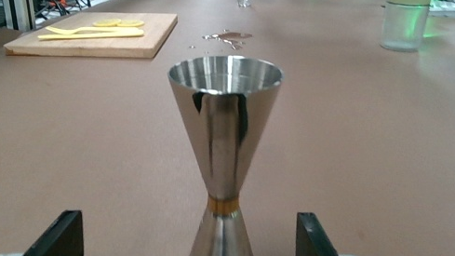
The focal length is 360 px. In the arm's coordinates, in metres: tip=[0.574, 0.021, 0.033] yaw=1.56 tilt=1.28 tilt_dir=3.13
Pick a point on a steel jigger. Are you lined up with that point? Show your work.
Steel jigger: pixel (223, 170)
Where the gripper would land if lowered straight down: (191, 218)
Error right in the picture ≈ 0.014 m
Error up in the picture ≈ -0.008 m, after correcting for the viewing angle (in raw pixels, the point is above the landing spot)
Picture right, in the arm's axes = (cos(yaw), sin(yaw)) = (cos(1.56), sin(1.56)) = (0.011, 1.000)
Picture up, in the arm's axes = (-sin(yaw), cos(yaw)) = (-1.000, 0.011)
Move = error right * picture right + error up * picture up = 0.014 * (0.011, 1.000) + (-0.008) * (-1.000, 0.011) = (0.008, 0.014) m
Target = tip + move = (0.574, 0.021) + (0.008, 0.014) = (0.582, 0.035) m
Distance to move = sqrt(0.008^2 + 0.014^2) = 0.016 m
Lined up (within 0.02 m)? 0.016 < 0.02, so yes
